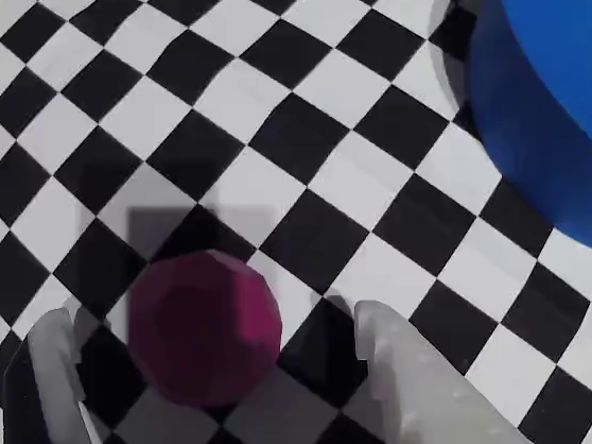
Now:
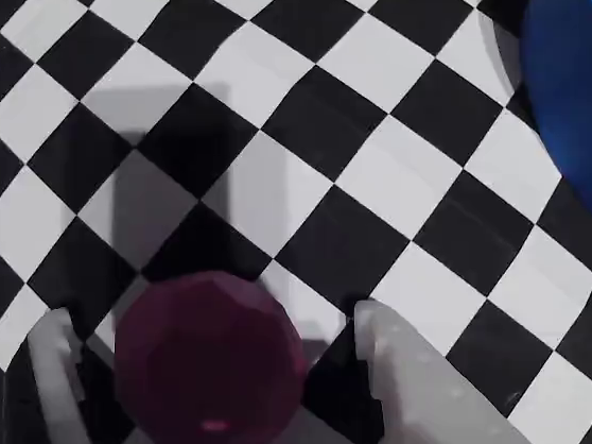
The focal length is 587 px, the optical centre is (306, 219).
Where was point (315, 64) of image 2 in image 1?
[291, 91]
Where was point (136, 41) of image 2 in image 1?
[144, 75]
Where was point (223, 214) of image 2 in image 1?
[216, 213]
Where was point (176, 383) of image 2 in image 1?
[178, 331]
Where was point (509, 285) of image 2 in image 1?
[456, 266]
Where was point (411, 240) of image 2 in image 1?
[370, 231]
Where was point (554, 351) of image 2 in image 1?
[499, 323]
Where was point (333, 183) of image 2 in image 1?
[306, 187]
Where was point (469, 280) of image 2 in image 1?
[421, 263]
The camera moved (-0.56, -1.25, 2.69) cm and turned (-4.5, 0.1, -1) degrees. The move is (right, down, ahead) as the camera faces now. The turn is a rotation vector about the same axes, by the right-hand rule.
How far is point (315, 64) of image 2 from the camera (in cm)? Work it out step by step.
Match in image 1: (291, 91)
Lens distortion: small
Without the rotation = (291, 91) rotated by (4.5, -0.1, 1) degrees = (292, 41)
Parallax in x = 292 - 315 = -23 px
Pixels from centre = 292 - 306 = -14 px
Depth = (focal length · move right - pixels from centre · move ahead) / parallax = (587 · (-0.56) - (-14) · 2.69) / (-23) = (-328.72 - (-37.66)) / (-23) = -291.06 / (-23) = 12.7 cm
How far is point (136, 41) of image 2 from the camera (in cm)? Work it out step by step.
Match in image 1: (144, 75)
Lens distortion: too large to triangulate
Estimated depth ≈ 13.2 cm
